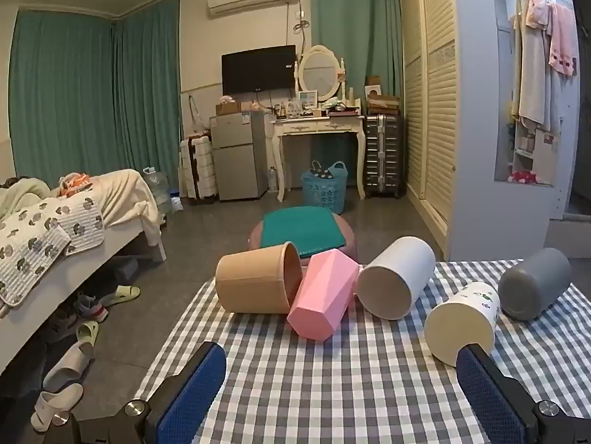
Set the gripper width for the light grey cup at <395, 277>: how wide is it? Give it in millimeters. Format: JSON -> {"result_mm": 65}
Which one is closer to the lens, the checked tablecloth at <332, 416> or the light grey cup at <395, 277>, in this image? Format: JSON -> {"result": "checked tablecloth"}
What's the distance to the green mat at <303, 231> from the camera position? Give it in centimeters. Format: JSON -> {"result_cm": 69.4}
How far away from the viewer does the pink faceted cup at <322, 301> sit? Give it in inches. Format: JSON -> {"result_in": 11.8}
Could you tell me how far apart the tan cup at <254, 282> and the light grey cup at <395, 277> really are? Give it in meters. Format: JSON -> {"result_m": 0.151}
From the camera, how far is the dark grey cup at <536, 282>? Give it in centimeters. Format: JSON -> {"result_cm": 28.7}
